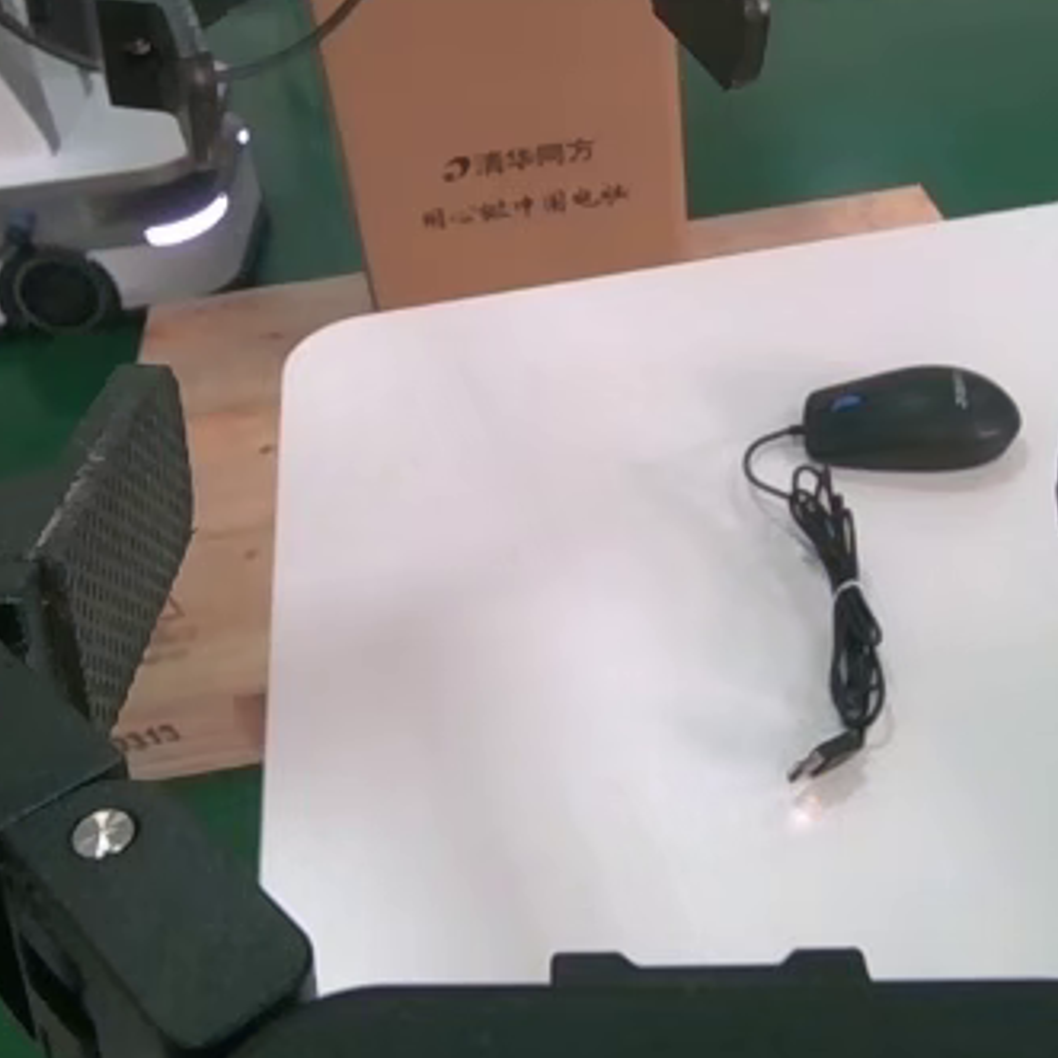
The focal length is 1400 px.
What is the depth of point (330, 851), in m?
0.51
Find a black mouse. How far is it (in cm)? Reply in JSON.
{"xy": [912, 410], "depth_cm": 66.7}
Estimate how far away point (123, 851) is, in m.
0.08
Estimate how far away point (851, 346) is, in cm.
75.9
